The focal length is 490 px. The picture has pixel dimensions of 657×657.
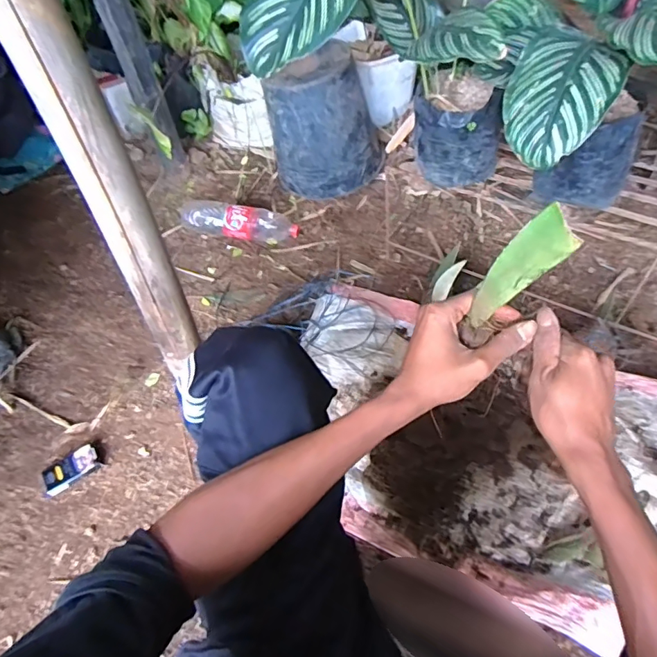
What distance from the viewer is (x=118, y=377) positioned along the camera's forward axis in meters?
1.088

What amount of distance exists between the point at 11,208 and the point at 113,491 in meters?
1.063

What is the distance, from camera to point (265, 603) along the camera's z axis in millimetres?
430

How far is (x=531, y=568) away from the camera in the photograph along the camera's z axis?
0.760m

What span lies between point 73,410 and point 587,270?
1.208 meters

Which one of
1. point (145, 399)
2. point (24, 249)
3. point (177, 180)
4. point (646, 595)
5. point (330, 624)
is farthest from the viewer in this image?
point (177, 180)

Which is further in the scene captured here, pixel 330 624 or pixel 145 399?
pixel 145 399

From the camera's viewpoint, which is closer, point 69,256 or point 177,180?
point 69,256

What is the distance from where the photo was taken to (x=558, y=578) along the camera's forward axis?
0.740 meters

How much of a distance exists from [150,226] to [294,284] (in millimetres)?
618

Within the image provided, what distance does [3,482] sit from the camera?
921 millimetres

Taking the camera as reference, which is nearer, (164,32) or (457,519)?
(457,519)

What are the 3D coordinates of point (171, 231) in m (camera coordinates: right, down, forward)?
(-0.452, -0.280, 1.407)

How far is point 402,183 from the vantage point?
1.409 metres

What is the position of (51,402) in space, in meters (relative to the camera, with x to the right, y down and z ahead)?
(-0.599, 0.160, 1.059)

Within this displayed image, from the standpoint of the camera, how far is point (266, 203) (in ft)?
4.936

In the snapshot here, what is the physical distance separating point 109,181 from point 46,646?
42.0 cm

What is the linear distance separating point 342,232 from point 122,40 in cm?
76.1

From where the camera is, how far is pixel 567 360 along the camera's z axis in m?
0.408

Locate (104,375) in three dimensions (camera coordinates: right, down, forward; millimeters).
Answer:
(-504, 105, 1099)

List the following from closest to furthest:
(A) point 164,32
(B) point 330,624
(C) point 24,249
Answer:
(B) point 330,624, (C) point 24,249, (A) point 164,32

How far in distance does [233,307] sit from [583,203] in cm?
77.1

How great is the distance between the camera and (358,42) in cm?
157.8
